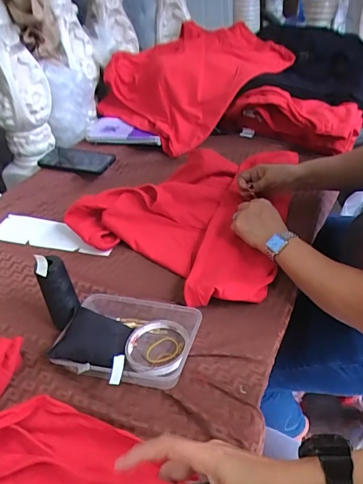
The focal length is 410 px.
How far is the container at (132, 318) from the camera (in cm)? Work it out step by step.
Endpoints: (51, 353), (179, 377)
Physical span: about 17.5 cm
Apparent span = sqrt((179 - 51)^2 + (377 - 353)^2) = 130 px
Distance from the camera = focal length * physical span / apparent span = 410 * 17.5 / 130 = 55.2 cm
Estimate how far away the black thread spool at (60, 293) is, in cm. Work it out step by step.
Endpoints: (35, 255), (63, 329)
Physical span: about 10.8 cm
Apparent span = sqrt((63 - 35)^2 + (329 - 255)^2) = 79 px
Distance from the camera = focal length * physical span / apparent span = 410 * 10.8 / 79 = 56.1 cm
